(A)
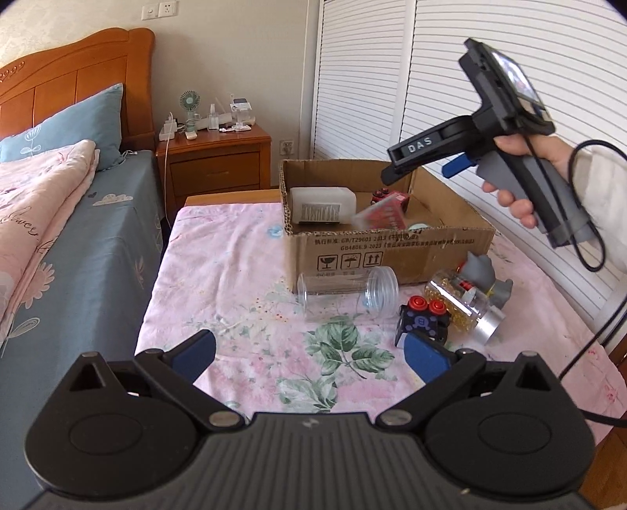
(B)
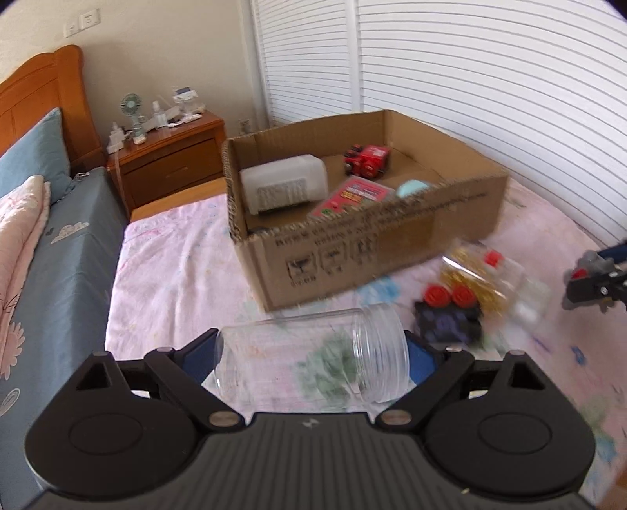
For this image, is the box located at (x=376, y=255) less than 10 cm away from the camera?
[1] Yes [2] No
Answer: 2
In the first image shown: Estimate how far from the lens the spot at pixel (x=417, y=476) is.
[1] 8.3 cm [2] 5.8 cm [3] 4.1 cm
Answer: 3
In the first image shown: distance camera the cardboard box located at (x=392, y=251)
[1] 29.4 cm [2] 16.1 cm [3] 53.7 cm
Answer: 1
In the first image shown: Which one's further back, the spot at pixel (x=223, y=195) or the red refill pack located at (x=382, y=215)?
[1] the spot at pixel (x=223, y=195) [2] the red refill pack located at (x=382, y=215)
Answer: 1
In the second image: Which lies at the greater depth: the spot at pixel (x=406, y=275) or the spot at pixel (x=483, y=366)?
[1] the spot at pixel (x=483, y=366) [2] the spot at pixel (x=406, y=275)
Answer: 2
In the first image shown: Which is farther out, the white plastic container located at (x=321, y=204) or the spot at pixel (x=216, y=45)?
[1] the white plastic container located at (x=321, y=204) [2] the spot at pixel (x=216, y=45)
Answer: 2
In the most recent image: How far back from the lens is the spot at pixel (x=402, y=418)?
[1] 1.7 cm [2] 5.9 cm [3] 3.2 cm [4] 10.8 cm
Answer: 2
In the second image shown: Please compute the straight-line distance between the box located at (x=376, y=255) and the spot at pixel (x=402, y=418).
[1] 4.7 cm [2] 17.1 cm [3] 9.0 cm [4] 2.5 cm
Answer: 2
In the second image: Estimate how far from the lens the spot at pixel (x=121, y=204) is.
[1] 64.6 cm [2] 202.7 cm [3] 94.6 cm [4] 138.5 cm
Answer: 3
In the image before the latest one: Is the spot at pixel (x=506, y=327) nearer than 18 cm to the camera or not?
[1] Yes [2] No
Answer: 2
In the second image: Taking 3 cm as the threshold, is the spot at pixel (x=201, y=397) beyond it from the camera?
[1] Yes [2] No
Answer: 1
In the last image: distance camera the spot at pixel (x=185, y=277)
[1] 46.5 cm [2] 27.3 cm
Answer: 2
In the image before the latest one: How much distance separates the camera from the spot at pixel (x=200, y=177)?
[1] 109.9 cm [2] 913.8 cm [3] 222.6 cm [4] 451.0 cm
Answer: 1
